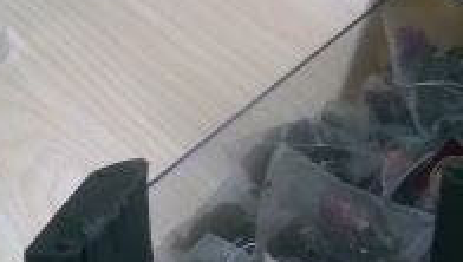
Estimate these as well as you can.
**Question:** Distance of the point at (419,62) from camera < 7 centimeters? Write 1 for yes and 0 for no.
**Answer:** 0

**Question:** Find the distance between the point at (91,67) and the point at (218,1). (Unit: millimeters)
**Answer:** 99

